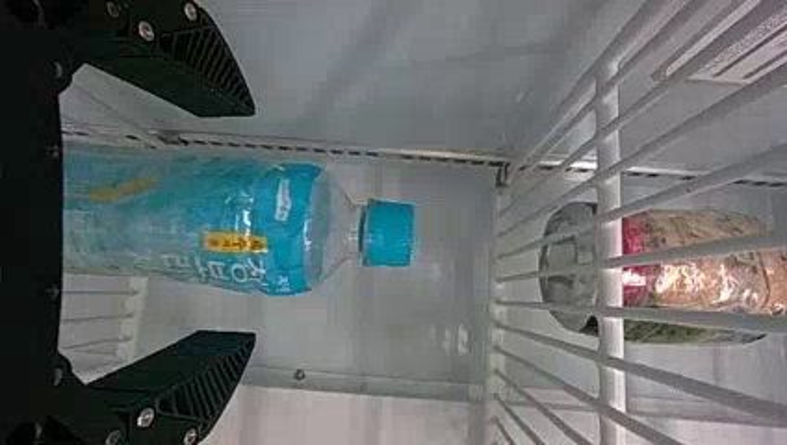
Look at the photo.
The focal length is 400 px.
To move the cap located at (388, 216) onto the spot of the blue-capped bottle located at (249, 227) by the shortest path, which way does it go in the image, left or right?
Left.
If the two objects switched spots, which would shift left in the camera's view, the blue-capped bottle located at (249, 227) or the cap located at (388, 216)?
The cap.
